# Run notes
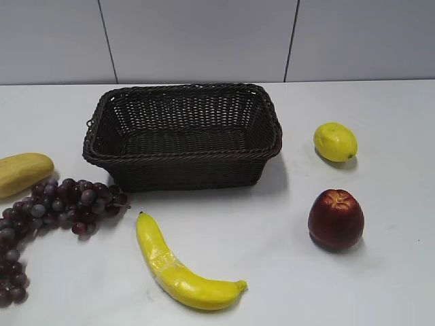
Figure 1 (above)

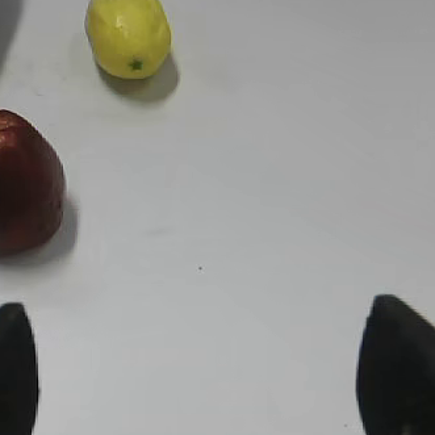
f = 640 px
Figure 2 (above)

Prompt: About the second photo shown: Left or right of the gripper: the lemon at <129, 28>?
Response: It's left for the lemon at <129, 28>.

